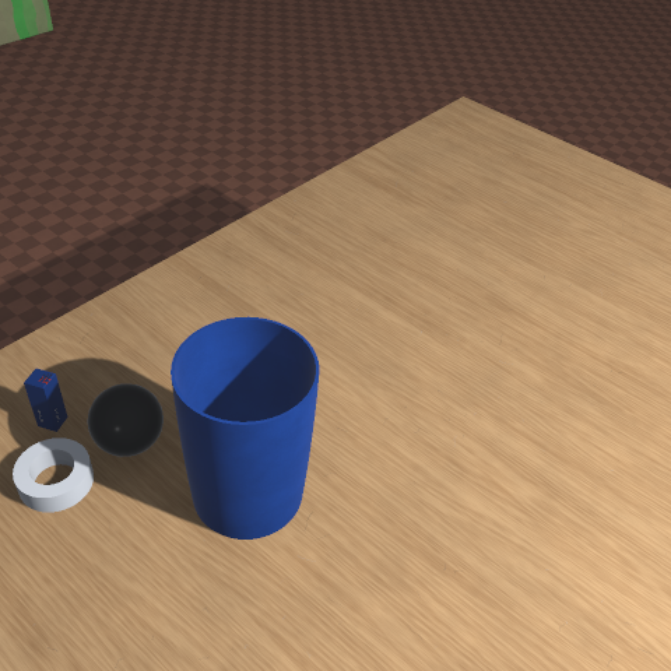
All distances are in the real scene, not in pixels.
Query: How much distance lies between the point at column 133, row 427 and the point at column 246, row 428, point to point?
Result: 14.7 cm
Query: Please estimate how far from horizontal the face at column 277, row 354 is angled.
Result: 89 degrees
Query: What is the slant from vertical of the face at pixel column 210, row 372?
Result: 1 degree
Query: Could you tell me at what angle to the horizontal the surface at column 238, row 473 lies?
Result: 88 degrees
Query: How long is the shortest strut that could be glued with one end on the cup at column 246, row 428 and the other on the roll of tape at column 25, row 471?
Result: 7.5 cm
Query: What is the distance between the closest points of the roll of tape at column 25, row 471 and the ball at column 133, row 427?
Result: 0.8 cm
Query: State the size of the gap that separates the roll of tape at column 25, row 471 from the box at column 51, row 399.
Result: 2.1 cm
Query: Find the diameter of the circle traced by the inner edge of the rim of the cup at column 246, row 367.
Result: 9.0 cm
